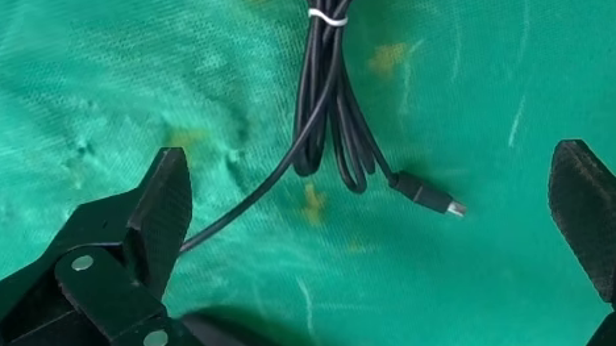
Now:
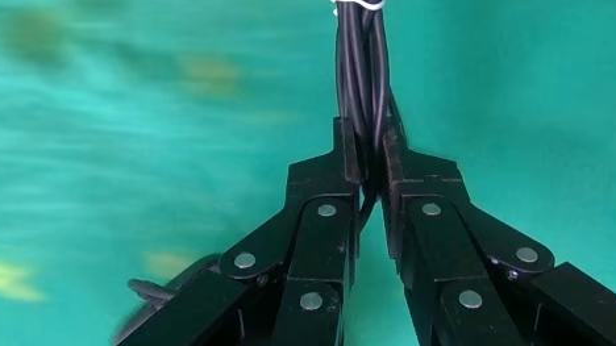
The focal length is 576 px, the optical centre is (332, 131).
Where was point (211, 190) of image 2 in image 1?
[295, 303]
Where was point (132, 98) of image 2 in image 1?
[251, 215]
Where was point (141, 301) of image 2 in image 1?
out of view
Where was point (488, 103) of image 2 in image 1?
[556, 258]
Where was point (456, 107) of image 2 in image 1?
[526, 258]
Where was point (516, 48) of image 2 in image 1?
hidden
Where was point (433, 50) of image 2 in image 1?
[519, 206]
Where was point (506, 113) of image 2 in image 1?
[569, 269]
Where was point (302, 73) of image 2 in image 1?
[401, 211]
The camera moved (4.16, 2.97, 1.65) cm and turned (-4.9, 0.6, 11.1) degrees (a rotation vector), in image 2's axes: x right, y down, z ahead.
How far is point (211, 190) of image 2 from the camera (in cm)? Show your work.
Same point in image 1: (295, 303)
Lens distortion: small
With the camera's turn undone = (295, 303) rotated by (4.9, -0.6, -11.1) degrees = (318, 255)
Shift in x = 318 − 211 = 107 px
Pixels from centre = 318 − 332 = -14 px
Depth = (focal length × move right − pixels from centre × move ahead) / shift = (576 × 4.16 − (-14) × 1.65) / 107 = (2396.16 − (-23.1)) / 107 = 2419.26 / 107 = 22.6 cm
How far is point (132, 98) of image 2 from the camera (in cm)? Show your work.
Same point in image 1: (251, 215)
Lens distortion: small
With the camera's turn undone = (251, 215) rotated by (4.9, -0.6, -11.1) degrees = (259, 180)
Shift in x = 259 − 132 = 127 px
Pixels from centre = 259 − 332 = -73 px
Depth = (focal length × move right − pixels from centre × move ahead) / shift = (576 × 4.16 − (-73) × 1.65) / 127 = (2396.16 − (-120.45)) / 127 = 2516.61 / 127 = 19.8 cm
